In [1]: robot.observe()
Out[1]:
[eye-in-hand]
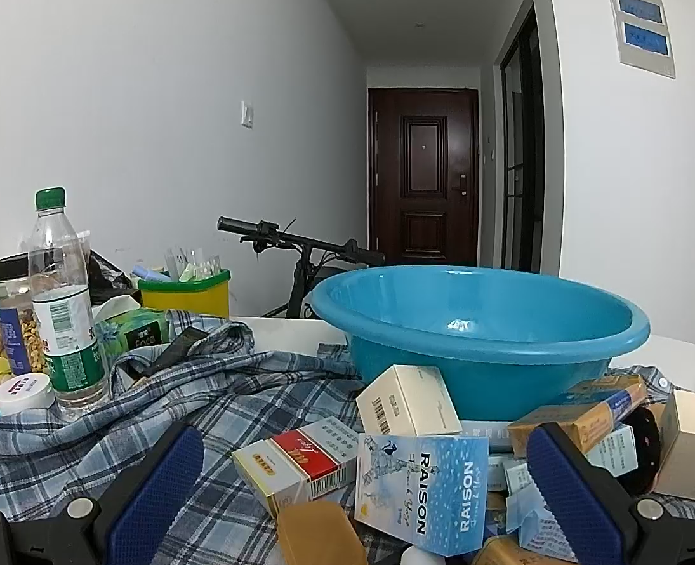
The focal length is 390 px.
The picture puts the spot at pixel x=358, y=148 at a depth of 360 cm.
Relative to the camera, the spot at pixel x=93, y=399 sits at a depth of 31 cm.
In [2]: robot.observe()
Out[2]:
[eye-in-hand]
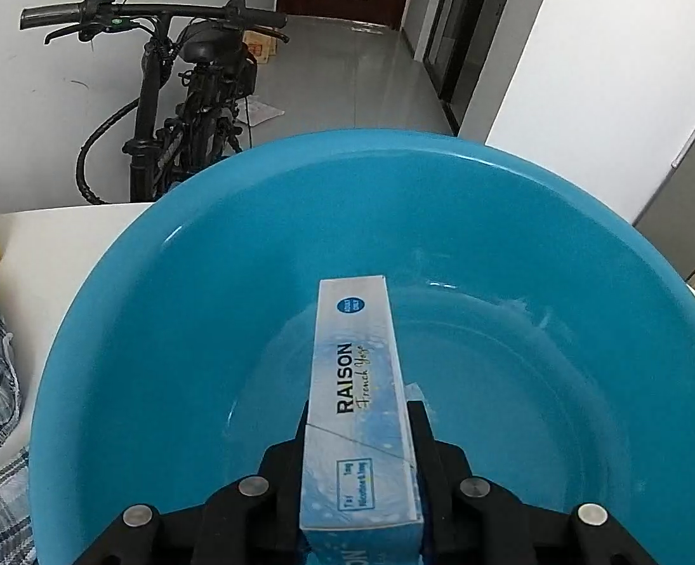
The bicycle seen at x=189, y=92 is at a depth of 99 cm.
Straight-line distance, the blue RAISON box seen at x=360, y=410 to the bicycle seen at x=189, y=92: 118 cm.
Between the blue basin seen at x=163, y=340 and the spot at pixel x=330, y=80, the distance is 241 cm.
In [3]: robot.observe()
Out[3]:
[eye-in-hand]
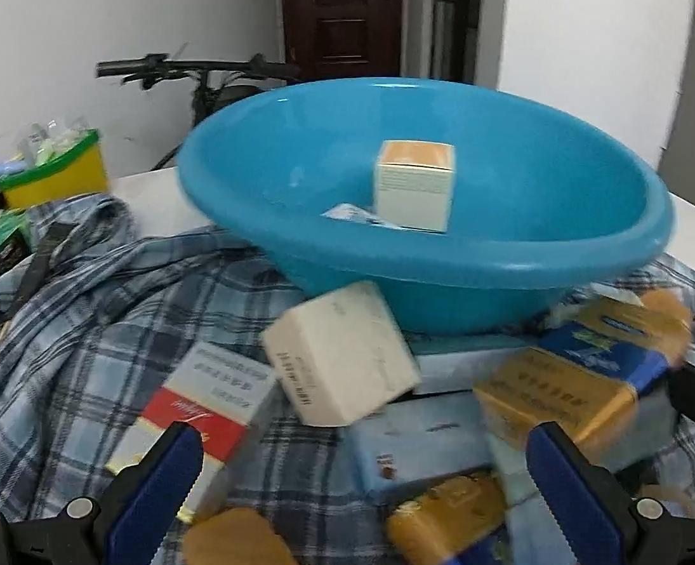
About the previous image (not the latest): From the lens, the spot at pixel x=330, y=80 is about 219 cm away.
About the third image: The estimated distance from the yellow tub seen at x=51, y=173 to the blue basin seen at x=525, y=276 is 44 cm.
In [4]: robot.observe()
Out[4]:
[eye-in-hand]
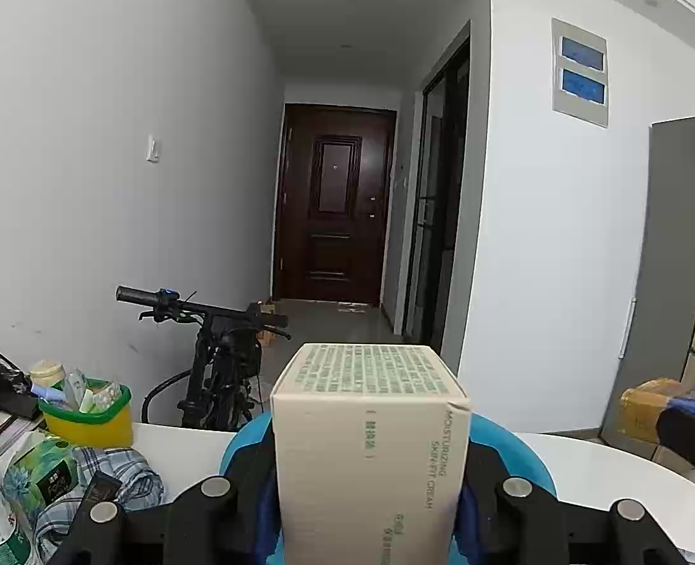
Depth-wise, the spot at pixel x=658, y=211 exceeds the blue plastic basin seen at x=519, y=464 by 106 cm.
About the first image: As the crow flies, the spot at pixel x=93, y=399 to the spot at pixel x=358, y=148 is 359 cm.
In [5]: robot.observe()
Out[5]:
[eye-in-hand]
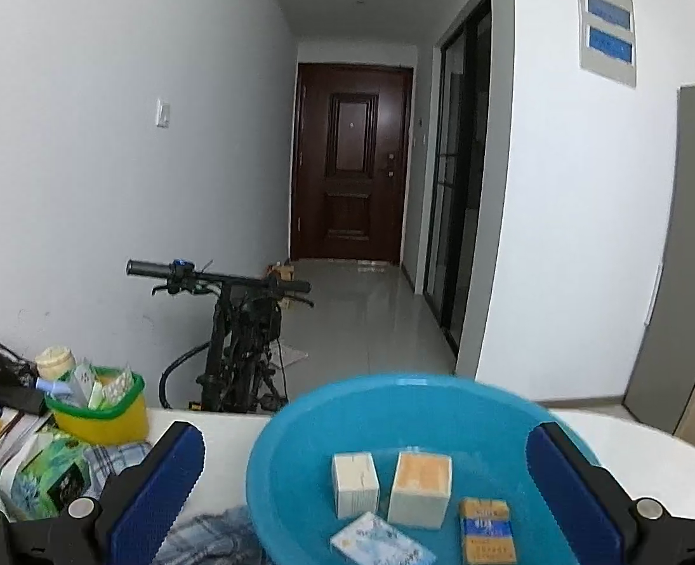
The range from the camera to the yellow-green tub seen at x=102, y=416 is 37 cm.
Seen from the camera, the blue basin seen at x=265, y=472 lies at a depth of 30 cm.
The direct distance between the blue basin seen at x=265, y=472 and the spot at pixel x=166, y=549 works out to 12 cm.
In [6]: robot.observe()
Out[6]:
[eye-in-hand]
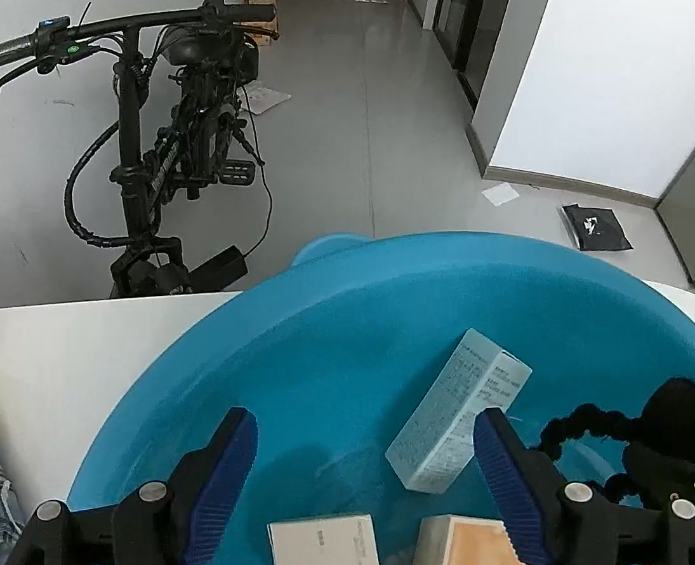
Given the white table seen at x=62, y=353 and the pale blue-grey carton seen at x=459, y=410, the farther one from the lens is the white table.
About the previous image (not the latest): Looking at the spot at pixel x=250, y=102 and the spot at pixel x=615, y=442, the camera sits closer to the spot at pixel x=615, y=442.
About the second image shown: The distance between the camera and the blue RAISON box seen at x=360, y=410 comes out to 8 cm.
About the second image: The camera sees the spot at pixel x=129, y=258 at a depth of 13 cm.
